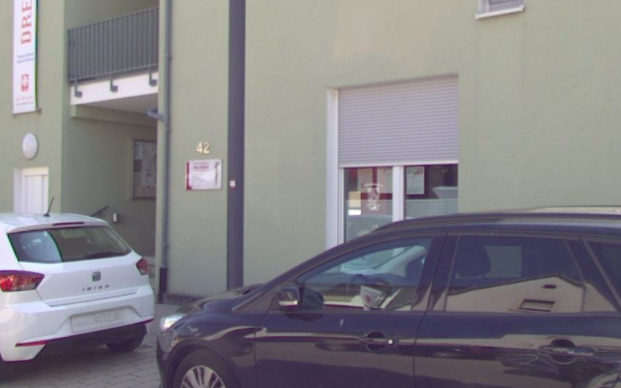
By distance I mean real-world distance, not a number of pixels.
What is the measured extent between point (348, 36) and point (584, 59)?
2884 millimetres

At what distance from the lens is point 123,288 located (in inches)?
263

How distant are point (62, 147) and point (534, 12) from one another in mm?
8412

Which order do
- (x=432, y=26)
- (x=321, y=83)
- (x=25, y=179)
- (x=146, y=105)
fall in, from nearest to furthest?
(x=432, y=26) < (x=321, y=83) < (x=146, y=105) < (x=25, y=179)

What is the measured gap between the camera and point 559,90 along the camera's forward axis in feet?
24.6

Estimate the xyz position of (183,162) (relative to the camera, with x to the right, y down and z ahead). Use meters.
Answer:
(-1.89, -0.46, 10.76)

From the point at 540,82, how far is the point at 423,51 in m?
1.42

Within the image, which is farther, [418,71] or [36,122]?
[36,122]

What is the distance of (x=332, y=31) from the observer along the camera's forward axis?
9.17m

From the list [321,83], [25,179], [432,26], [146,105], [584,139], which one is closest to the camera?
[584,139]

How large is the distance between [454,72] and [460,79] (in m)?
0.20

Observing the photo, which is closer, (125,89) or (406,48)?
(406,48)

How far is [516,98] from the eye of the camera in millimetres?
7794

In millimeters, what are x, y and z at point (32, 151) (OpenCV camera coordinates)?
(-5042, -746, 13027)

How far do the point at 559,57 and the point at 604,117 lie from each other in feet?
2.54

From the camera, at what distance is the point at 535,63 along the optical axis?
7640mm

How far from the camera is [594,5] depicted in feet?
24.1

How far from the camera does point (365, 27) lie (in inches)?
352

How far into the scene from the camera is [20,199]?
13.6m

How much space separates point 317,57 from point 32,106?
6.35 meters

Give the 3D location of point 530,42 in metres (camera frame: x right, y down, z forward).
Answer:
(2.30, -1.54, 7.71)

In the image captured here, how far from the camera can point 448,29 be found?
27.0ft
